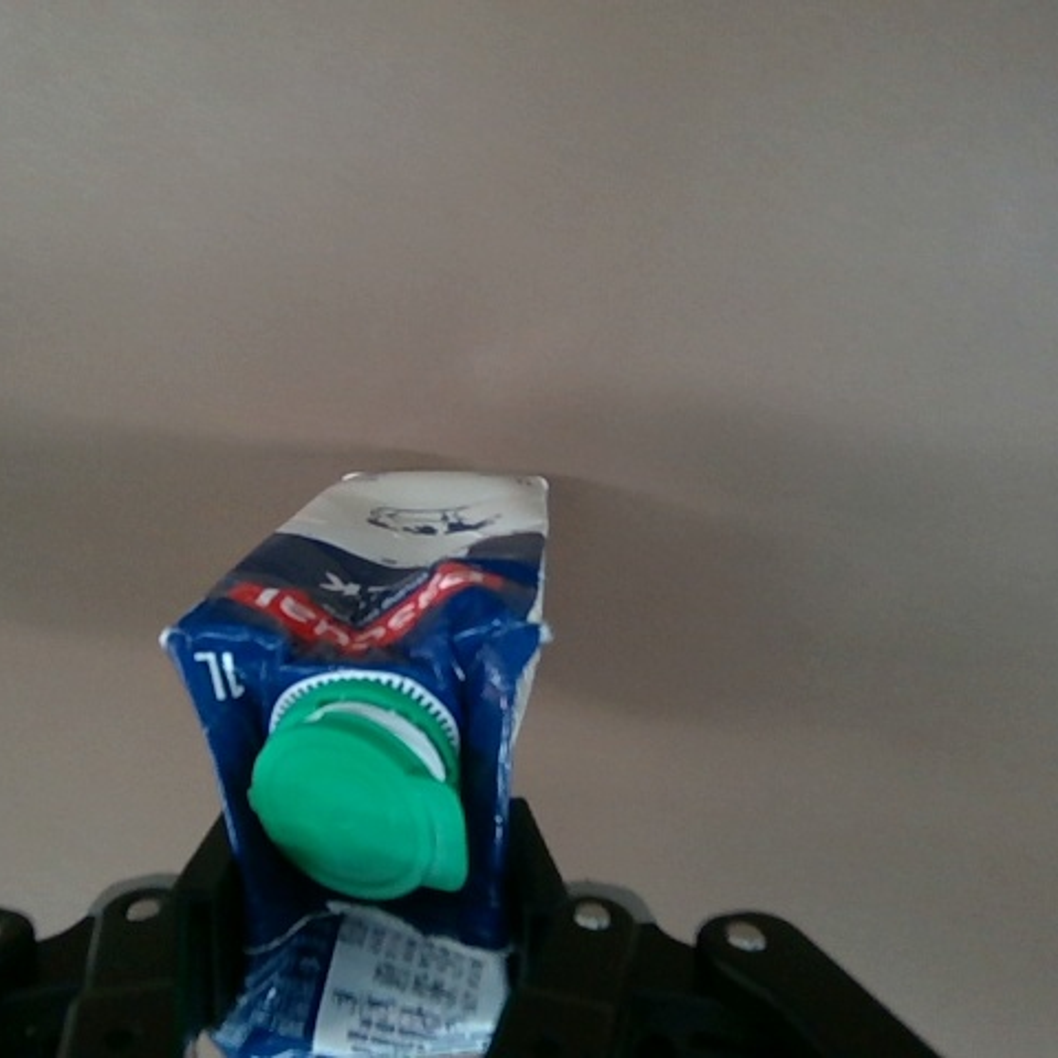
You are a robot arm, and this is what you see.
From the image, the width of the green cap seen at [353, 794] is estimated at 3.0 centimetres.
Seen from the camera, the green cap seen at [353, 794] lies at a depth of 12.0 centimetres.
